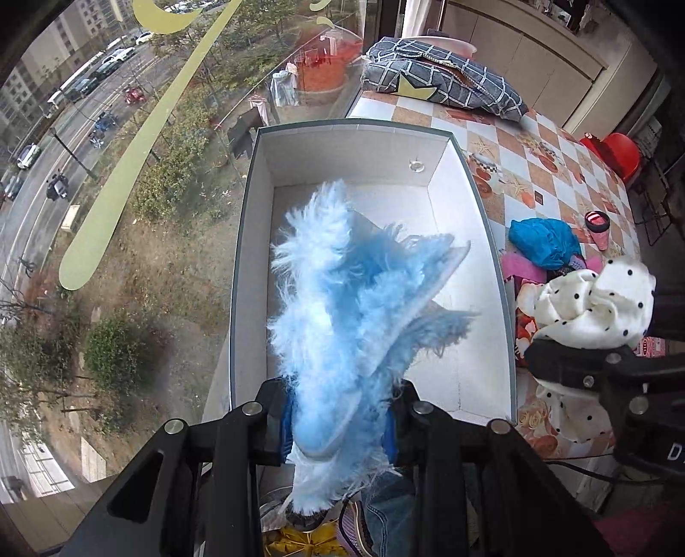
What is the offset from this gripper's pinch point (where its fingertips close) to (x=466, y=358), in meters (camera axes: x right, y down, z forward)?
(0.131, 0.032, 0.105)

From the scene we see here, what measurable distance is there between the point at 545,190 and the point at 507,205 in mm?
126

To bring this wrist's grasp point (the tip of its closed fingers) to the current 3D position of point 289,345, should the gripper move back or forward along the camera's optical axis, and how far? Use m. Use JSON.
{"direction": "back", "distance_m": 0.047}

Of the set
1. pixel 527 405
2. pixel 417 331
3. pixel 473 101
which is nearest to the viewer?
pixel 417 331

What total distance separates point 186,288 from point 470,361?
1.400 meters

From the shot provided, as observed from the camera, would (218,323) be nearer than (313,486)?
No

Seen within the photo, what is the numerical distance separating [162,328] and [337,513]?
1.229 metres

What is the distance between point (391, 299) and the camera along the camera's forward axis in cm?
8.0

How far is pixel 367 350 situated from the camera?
77 mm

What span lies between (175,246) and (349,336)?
160.1 centimetres

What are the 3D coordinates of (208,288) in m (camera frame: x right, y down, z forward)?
(-0.666, -0.019, 1.258)

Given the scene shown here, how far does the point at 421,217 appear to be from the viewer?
29.9 centimetres

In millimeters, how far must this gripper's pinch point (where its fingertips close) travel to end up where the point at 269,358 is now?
138

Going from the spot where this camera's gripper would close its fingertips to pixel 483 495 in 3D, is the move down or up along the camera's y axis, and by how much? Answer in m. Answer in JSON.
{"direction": "down", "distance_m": 0.019}

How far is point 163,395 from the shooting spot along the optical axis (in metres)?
1.088

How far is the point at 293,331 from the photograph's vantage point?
82 millimetres

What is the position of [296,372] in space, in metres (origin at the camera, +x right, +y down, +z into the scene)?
(-0.013, 0.027, 0.085)

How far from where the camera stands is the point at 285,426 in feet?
0.239

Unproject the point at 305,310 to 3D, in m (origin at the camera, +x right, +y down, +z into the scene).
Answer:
(-0.009, 0.006, 0.080)

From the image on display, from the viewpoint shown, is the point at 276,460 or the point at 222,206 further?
the point at 222,206

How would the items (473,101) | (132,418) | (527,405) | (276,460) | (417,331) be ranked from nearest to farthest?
(276,460)
(417,331)
(527,405)
(473,101)
(132,418)

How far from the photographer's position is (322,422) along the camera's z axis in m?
0.072

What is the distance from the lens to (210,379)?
1133 mm

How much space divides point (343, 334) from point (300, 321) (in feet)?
0.046

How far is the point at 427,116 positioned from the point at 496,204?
198 mm

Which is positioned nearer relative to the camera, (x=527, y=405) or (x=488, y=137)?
(x=527, y=405)

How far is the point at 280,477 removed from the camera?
0.664 metres
